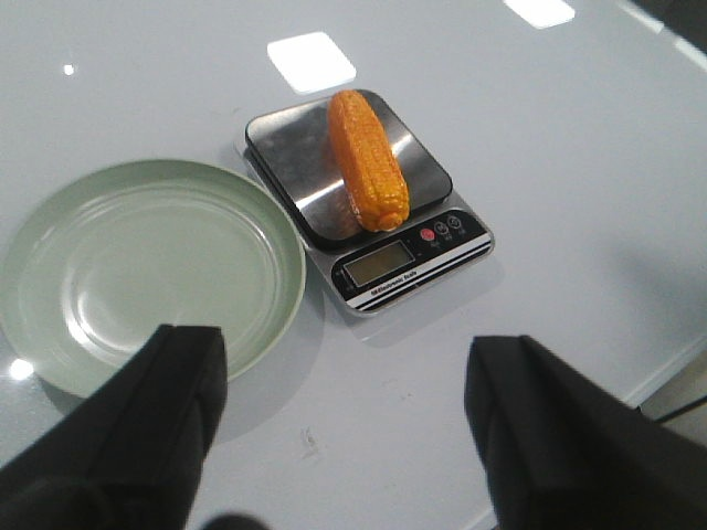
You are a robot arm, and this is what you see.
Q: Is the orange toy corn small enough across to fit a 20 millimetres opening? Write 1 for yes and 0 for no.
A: 0
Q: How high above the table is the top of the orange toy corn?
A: ~79 millimetres.
